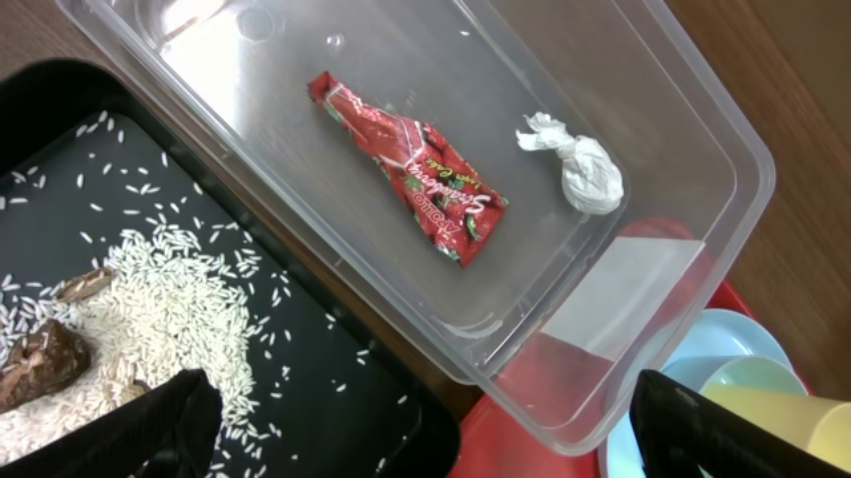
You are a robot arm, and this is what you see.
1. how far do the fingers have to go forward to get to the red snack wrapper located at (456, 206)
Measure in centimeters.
17.2 cm
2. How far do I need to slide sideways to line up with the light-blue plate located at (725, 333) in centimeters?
23.0 cm right
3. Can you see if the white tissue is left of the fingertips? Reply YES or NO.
NO
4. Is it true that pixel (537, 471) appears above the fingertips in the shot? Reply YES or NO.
NO
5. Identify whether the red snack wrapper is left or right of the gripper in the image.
right
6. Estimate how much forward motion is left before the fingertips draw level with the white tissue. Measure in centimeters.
19.1 cm
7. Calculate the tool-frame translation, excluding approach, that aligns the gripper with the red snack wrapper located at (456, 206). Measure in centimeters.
1.9 cm right, 2.4 cm down
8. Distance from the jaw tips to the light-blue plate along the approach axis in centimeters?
19.2 cm
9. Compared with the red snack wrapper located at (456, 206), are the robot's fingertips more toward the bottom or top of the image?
bottom
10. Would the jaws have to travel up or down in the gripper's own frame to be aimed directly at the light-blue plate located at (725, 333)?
down
